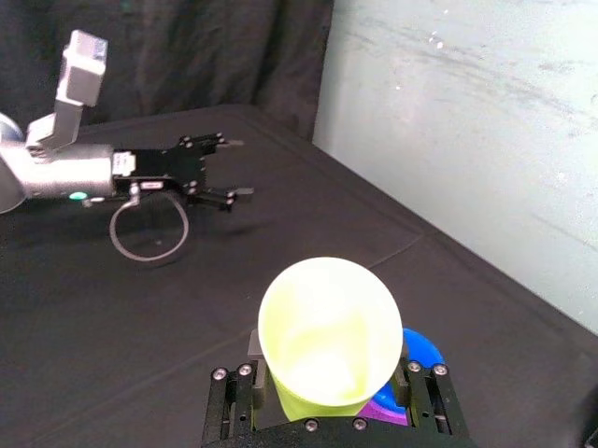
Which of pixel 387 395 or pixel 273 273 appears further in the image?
pixel 273 273

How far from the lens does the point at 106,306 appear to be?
0.390 m

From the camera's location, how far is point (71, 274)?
1.383 feet

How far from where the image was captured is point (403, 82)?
2.772 ft

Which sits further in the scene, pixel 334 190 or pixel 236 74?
pixel 236 74

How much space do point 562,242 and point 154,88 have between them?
846mm

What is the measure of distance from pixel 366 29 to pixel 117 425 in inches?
36.58

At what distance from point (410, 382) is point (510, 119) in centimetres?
66.8

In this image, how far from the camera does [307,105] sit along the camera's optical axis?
3.087ft

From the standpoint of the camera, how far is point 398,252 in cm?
50.1

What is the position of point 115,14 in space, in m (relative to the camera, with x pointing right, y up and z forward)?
(-0.340, 0.392, 0.662)

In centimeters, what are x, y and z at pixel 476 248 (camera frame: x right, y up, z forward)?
(38.2, -4.2, 80.7)

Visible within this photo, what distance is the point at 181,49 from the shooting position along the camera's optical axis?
74.6 cm

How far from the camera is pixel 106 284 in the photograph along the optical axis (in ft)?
1.361

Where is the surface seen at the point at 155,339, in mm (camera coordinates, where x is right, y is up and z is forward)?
(-146, -109, 364)

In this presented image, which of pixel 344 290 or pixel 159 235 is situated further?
pixel 159 235

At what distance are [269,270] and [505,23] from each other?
591 millimetres

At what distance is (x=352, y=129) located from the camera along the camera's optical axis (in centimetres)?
103.7

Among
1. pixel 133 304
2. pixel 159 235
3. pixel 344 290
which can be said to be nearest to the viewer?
pixel 344 290

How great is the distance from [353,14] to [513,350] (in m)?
0.851

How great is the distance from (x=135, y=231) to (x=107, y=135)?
320 millimetres

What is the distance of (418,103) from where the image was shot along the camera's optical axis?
826 millimetres

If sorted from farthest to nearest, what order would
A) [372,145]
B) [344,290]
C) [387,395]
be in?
[372,145] → [387,395] → [344,290]
